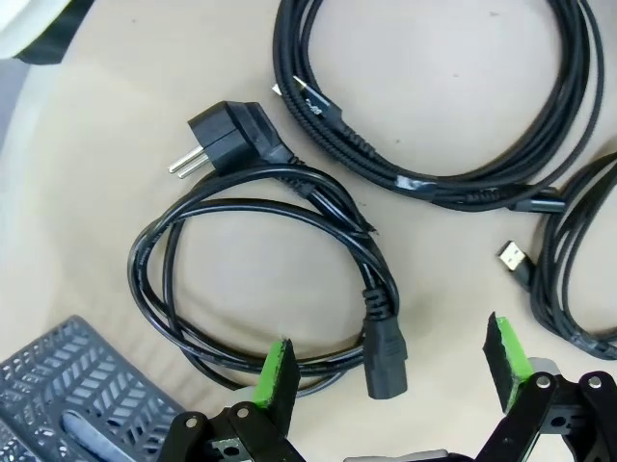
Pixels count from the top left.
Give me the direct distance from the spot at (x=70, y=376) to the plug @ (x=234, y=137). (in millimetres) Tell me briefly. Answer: Looks like 217 millimetres.
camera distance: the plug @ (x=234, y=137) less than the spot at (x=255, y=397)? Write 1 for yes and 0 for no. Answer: 0
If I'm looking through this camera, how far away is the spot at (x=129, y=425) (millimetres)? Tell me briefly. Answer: 214 millimetres, roughly.
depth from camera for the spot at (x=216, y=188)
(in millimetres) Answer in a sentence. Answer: Its depth is about 158 millimetres.
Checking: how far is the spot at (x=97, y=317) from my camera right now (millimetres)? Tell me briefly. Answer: Around 248 millimetres.
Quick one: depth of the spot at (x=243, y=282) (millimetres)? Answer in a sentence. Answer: Its depth is about 210 millimetres.
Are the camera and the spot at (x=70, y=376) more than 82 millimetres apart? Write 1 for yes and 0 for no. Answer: 1
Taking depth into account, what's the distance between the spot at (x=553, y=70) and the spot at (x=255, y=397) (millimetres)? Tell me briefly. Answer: Around 205 millimetres.
